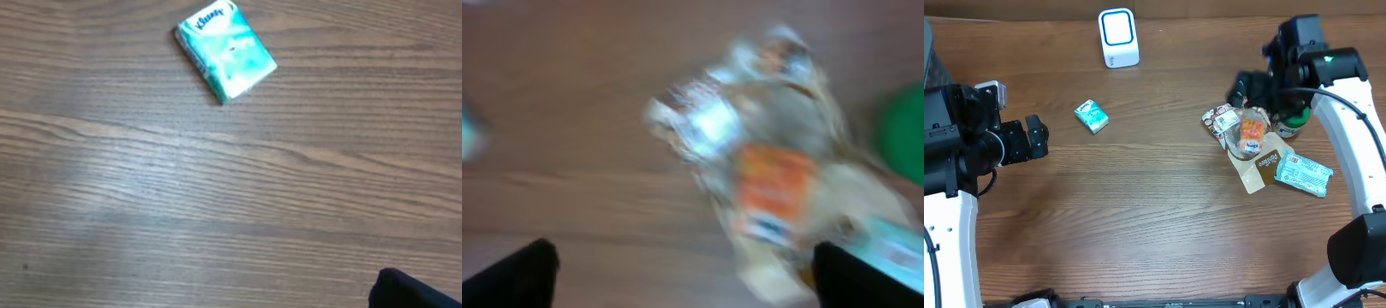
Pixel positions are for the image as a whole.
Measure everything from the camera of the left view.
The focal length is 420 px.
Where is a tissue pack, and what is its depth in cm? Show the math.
Position in the image: (224, 49)
Edge pixels: (200, 12), (251, 87)
Size in pixels = √((251 - 200)² + (87 - 12)²) = 91 px
Actual size ≈ 7.4 cm
Depth = focal length × actual size / size in pixels = 420 × 7.4 / 91 = 34.2 cm
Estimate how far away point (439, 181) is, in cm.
40.1
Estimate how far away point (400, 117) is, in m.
0.400
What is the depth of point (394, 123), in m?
0.397
